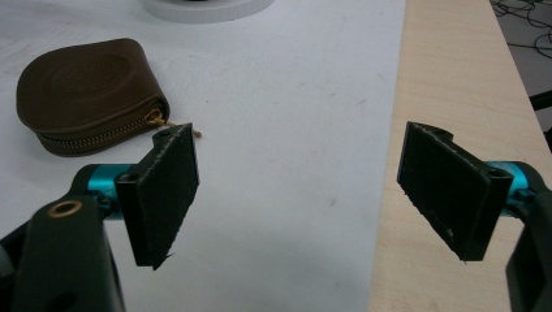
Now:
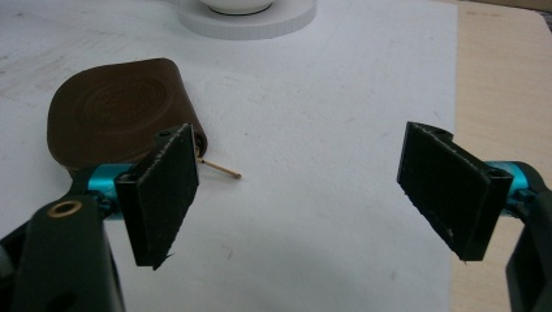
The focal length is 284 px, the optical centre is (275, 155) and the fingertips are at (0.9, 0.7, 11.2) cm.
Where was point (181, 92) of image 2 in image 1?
[145, 67]
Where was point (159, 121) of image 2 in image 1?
[123, 89]
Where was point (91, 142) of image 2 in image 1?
[59, 108]
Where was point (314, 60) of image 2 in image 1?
[272, 37]
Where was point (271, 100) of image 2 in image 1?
[231, 73]
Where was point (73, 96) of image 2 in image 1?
[40, 72]
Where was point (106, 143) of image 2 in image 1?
[73, 109]
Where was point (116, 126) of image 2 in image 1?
[83, 95]
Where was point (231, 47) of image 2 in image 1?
[194, 30]
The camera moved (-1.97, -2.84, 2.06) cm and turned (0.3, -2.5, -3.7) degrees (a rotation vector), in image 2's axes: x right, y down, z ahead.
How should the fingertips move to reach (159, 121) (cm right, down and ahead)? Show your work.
Match in image 1: (123, 89)
Lens distortion: small
With the camera's turn undone = (123, 89) rotated by (-0.3, 2.5, 3.7) degrees = (143, 83)
Shift in y = 83 - 121 = -38 px
Pixels from centre = 83 - 155 = -72 px
Depth = (focal length * move down - pixels from centre * move ahead) / shift = (284 * (-2.84) - (-72) * 2.06) / (-38) = (-806.56 - (-148.32)) / (-38) = -658.24 / (-38) = 17.3 cm
Right of the camera = (x - centre x) * depth / focal length = (159 - 275) * 17.3 / 284 = -7.1 cm
Down from the camera = (y - centre y) * depth / focal length = (121 - 155) * 17.3 / 284 = -2.1 cm
Offset = (right, down, depth) - fingertips = (-7.1, -2.1, 17.3) - (0.9, 0.7, 11.2) = (-8.0, -2.8, 6.1) cm
Would the fingertips close on that exact spot? no
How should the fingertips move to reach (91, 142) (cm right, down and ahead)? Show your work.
Match in image 1: (59, 108)
Lens distortion: small
With the camera's turn undone = (59, 108) rotated by (-0.3, 2.5, 3.7) degrees = (81, 98)
Shift in y = 98 - 142 = -44 px
Pixels from centre = 98 - 155 = -57 px
Depth = (focal length * move down - pixels from centre * move ahead) / shift = (284 * (-2.84) - (-57) * 2.06) / (-44) = (-806.56 - (-117.42)) / (-44) = -689.14 / (-44) = 15.7 cm
Right of the camera = (x - centre x) * depth / focal length = (91 - 275) * 15.7 / 284 = -10.2 cm
Down from the camera = (y - centre y) * depth / focal length = (142 - 155) * 15.7 / 284 = -0.7 cm
Offset = (right, down, depth) - fingertips = (-10.2, -0.7, 15.7) - (0.9, 0.7, 11.2) = (-11.1, -1.4, 4.5) cm
Would the fingertips close on that exact spot? no
